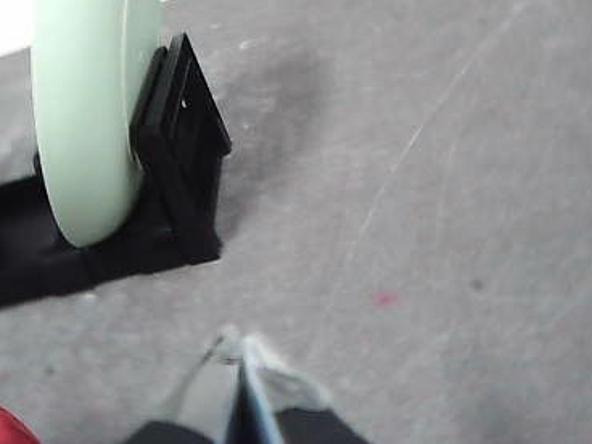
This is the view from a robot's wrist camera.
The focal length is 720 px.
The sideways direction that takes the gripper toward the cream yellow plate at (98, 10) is left.
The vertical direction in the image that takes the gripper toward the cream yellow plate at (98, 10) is up.
